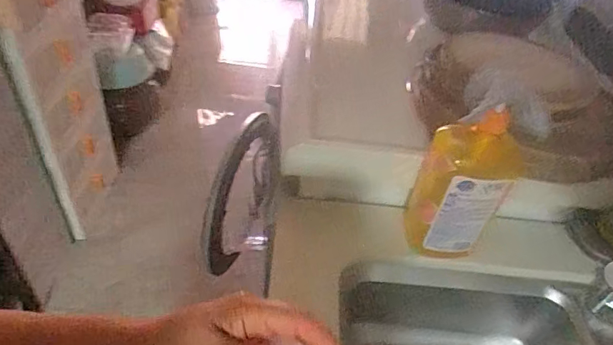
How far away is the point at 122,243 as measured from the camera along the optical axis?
1687 millimetres

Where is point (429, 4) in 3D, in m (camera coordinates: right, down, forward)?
(0.316, -0.429, 1.168)

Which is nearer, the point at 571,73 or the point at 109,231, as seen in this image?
the point at 571,73

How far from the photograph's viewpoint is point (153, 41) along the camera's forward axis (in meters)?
1.94

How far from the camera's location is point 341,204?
771mm

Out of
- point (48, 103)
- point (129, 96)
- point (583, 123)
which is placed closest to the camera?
point (583, 123)

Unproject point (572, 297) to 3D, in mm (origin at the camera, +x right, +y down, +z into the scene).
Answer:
(416, 195, 714)

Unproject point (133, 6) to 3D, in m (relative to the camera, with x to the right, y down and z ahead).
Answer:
(-0.731, -0.698, 1.925)

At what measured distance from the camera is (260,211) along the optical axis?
1.21 metres

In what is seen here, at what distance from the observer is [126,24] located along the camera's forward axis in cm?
181.6

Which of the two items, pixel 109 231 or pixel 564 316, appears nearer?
pixel 564 316

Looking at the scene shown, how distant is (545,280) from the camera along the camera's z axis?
0.70m

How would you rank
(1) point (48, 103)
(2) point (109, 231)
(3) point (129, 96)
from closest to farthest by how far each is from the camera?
(1) point (48, 103) < (2) point (109, 231) < (3) point (129, 96)

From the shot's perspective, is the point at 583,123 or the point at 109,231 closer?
the point at 583,123

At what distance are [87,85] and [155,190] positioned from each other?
19.26 inches

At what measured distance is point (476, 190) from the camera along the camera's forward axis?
1.935ft

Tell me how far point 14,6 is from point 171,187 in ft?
3.01

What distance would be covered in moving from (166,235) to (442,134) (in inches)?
52.70

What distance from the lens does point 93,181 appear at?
171.7cm

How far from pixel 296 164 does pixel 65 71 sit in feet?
3.02

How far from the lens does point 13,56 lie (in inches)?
45.73

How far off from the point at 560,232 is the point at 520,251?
0.07 m

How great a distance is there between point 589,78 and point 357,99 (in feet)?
1.97
